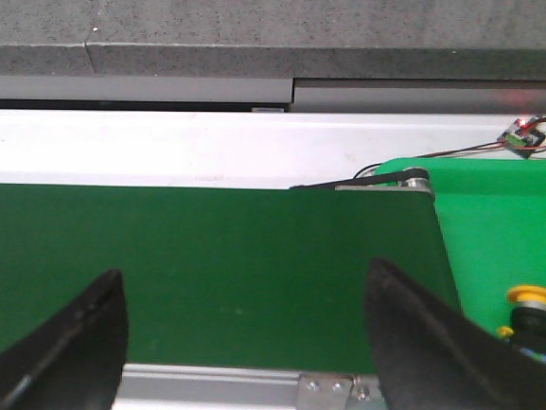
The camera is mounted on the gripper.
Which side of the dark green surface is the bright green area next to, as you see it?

Its right side

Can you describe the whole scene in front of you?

A flat, dark green surface that looks like a conveyor belt fills much of the view, with a metal edge along the near side and a white strip behind it. To the right is a bright green area with a black and orange-yellow object at the edge of the view, and thin wires run to a small part above it. My two dark, blurry gripper fingers show at the bottom, and a grey speckled band runs across the top.

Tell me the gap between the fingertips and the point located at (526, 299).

About 33.1 cm.

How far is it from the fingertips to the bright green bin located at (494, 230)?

About 39.1 cm.

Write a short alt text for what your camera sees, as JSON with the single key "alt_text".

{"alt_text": "A dark green flat surface with a metal edge beside a bright green area, with two blurry dark gripper fingers in the foreground"}

